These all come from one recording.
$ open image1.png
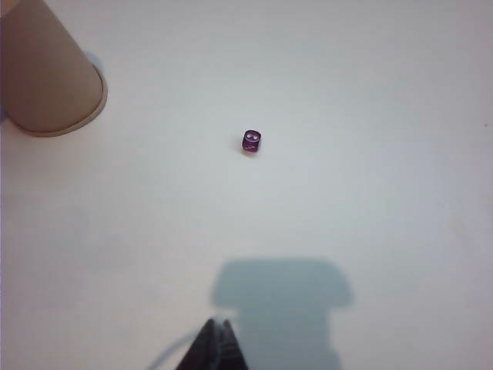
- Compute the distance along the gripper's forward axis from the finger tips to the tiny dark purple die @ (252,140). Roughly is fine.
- around 171 mm
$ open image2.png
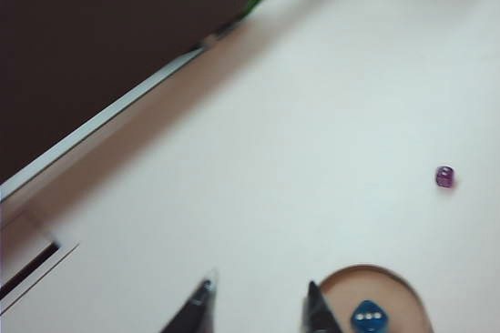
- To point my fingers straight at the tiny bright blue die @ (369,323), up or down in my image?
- down
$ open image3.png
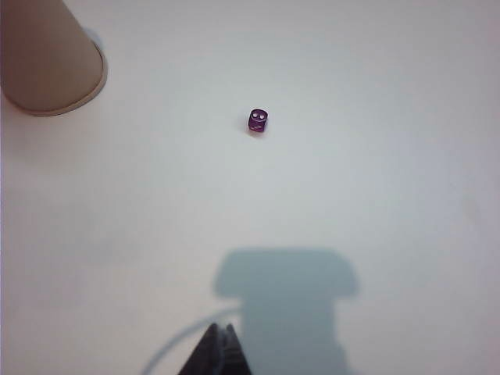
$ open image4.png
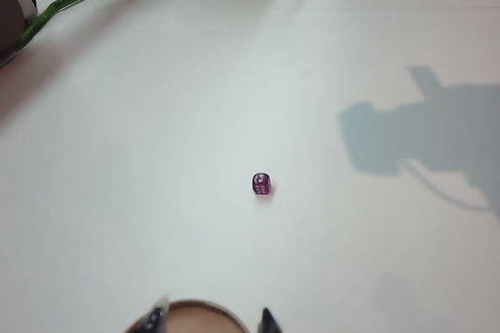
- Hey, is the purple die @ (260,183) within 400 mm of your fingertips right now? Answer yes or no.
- yes
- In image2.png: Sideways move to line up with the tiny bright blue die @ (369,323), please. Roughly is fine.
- right 36 mm
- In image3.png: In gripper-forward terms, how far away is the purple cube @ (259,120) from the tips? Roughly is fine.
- around 174 mm
